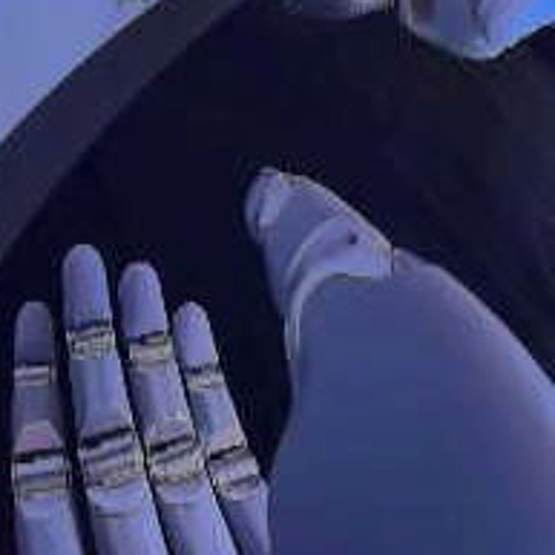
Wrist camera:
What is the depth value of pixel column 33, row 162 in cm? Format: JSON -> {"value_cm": 28.1}
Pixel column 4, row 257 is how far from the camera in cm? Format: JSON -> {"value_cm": 29.5}
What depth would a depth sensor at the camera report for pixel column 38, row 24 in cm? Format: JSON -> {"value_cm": 19.4}
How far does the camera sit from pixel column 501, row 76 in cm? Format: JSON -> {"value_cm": 144.9}
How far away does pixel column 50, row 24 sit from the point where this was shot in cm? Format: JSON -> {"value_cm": 20.4}
